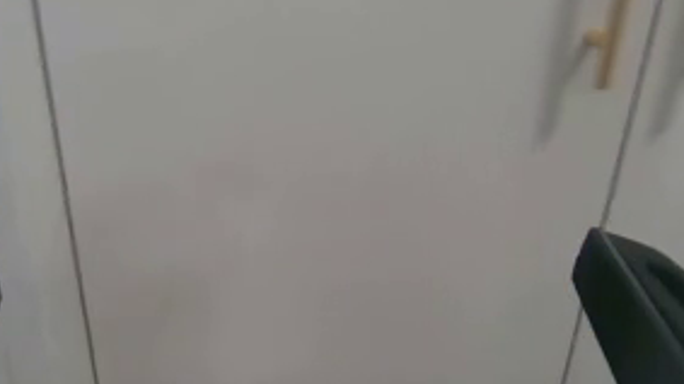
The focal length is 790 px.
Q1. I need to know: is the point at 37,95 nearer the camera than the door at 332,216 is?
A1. Yes.

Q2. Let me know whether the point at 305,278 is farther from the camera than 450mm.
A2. Yes.

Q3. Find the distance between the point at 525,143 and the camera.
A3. About 58.8cm.

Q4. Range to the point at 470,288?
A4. About 64.0cm.

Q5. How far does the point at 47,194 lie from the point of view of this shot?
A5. About 53.4cm.

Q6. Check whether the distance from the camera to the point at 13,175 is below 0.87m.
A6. Yes.

